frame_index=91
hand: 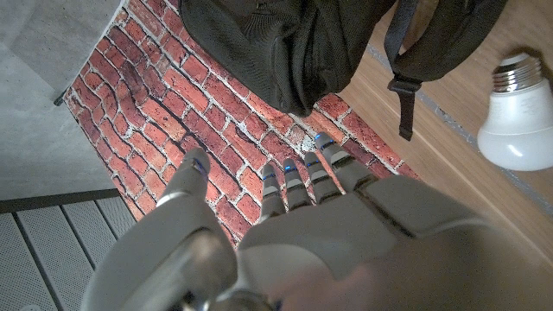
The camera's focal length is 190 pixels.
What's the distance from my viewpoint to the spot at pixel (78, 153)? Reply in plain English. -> The z-distance from the camera to the spot at pixel (78, 153) is 112.9 centimetres.
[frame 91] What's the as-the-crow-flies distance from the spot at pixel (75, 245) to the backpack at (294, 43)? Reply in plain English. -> A straight line from the spot at pixel (75, 245) to the backpack at (294, 43) would be 162.0 centimetres long.
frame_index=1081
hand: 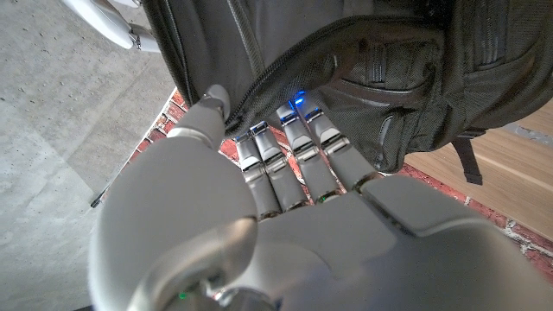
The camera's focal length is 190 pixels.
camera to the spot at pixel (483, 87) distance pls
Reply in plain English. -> The distance between the camera and the spot at pixel (483, 87) comes out to 17.9 centimetres.
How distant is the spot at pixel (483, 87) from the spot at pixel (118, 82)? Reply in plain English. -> Taking depth into account, the spot at pixel (118, 82) and the spot at pixel (483, 87) are 103.5 centimetres apart.
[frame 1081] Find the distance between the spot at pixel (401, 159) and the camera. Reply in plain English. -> The range from the camera to the spot at pixel (401, 159) is 26.7 centimetres.
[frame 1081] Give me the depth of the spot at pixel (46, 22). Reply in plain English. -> The estimated depth of the spot at pixel (46, 22) from the camera is 58.5 centimetres.
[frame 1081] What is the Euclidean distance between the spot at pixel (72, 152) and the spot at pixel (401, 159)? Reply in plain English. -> The spot at pixel (401, 159) lies at a distance from the spot at pixel (72, 152) of about 109.9 centimetres.
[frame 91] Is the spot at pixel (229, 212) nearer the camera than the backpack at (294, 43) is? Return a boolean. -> False
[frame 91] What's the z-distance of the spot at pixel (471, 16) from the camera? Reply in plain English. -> Measured from the camera, the spot at pixel (471, 16) is 14.2 centimetres away.
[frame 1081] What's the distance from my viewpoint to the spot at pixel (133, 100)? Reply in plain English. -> The depth of the spot at pixel (133, 100) is 84.0 centimetres.
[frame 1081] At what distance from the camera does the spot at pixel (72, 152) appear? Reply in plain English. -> From the lens, the spot at pixel (72, 152) is about 76.7 centimetres away.
